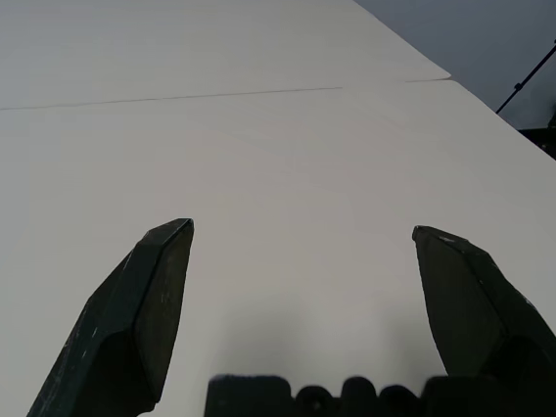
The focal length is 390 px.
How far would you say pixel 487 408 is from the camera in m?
0.06

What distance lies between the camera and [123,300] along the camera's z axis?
0.256ft

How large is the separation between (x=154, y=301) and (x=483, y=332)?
0.237 feet

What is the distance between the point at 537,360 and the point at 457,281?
0.087 ft

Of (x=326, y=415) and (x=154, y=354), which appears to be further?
(x=154, y=354)

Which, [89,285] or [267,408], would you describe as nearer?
[267,408]

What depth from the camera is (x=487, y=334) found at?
8.2 centimetres

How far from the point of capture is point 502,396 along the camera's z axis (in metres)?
0.06

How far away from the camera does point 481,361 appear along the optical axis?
8.4cm

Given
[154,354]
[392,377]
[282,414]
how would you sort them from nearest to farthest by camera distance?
1. [282,414]
2. [154,354]
3. [392,377]

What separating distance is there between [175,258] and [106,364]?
3.4 centimetres

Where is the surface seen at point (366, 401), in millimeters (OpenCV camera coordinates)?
(14, 31, 61)

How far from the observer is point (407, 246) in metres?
0.20

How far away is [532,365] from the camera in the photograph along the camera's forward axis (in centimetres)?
7.2

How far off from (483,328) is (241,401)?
5.6cm

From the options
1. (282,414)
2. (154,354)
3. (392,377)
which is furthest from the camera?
(392,377)

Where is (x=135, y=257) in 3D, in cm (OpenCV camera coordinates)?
(-3.3, 1.1, 8.9)

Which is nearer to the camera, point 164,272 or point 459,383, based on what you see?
point 459,383

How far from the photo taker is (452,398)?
0.06 meters

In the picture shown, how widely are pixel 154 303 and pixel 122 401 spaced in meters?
0.02

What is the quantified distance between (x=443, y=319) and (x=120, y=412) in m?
0.08

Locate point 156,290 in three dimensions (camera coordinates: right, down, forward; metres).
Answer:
(-0.027, 0.018, 0.085)

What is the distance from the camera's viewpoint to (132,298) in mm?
79
